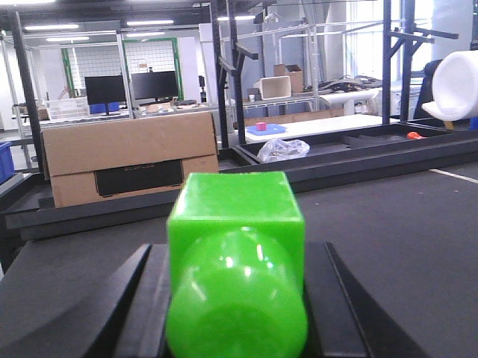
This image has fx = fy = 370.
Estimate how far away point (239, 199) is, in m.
0.099
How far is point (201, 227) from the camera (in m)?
0.087
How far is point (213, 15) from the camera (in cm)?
207.7
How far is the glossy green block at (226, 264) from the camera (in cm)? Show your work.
Physical size: about 3.2 cm
Edges: (169, 264), (304, 264)
Apparent size = 304 - 169 = 135 px
Depth = focal length * physical size / apparent size = 370 * 3.2 / 135 = 8.8 cm
